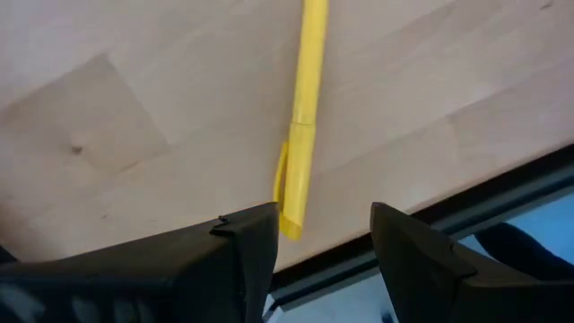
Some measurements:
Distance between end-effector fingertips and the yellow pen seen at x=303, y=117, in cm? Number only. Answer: 4
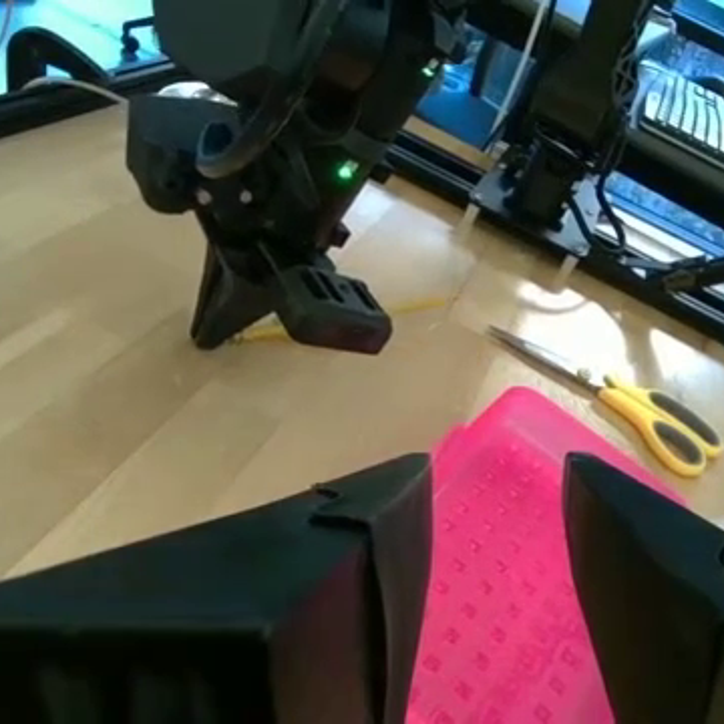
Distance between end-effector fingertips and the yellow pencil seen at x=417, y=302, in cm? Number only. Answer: 39
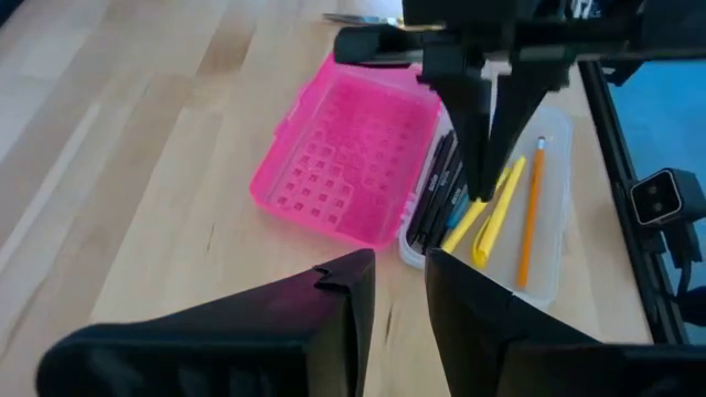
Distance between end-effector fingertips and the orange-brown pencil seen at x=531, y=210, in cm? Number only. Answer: 28
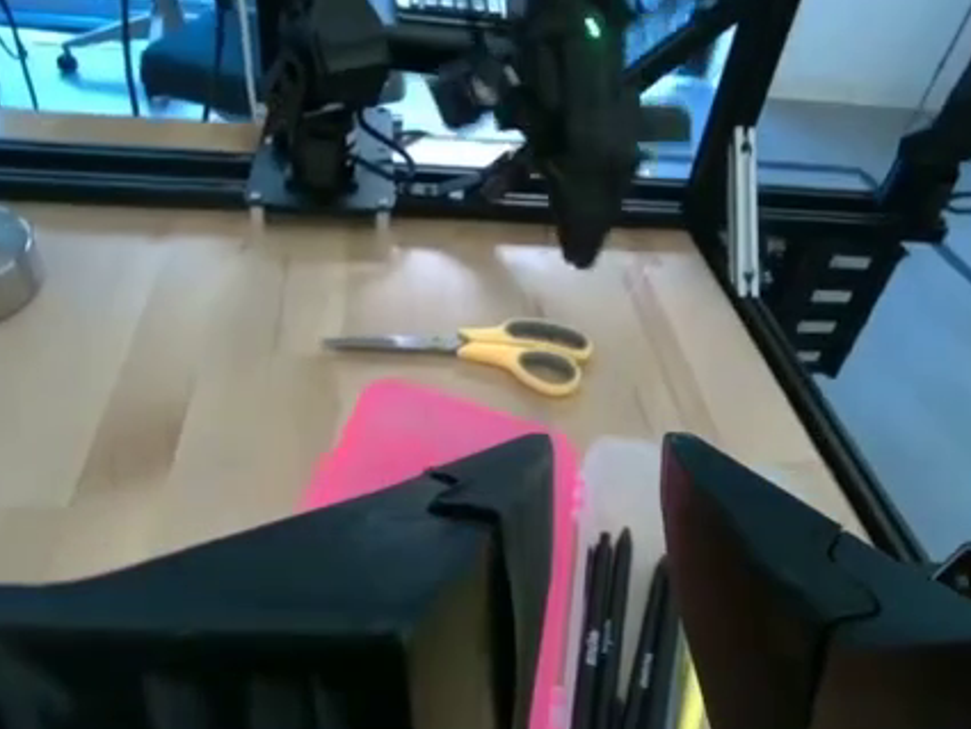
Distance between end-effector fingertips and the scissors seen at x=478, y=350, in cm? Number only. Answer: 43
